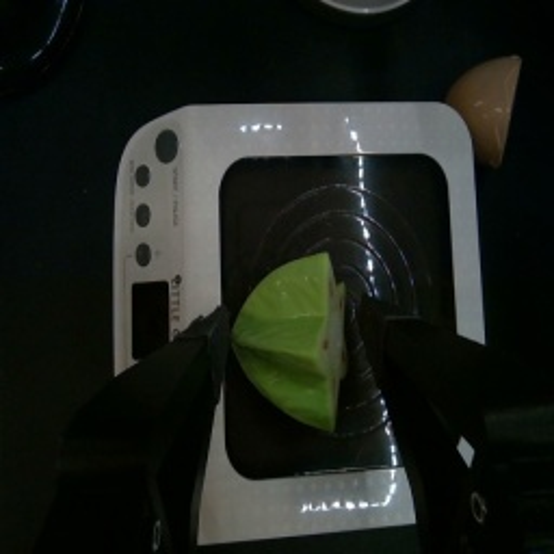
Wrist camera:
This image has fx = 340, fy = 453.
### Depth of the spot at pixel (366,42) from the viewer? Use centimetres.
20.8 centimetres

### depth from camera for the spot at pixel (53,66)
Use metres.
0.196 metres

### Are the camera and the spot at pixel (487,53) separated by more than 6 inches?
yes

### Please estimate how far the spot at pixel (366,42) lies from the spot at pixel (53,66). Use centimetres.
18.7 centimetres

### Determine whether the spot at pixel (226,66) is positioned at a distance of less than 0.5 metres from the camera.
yes

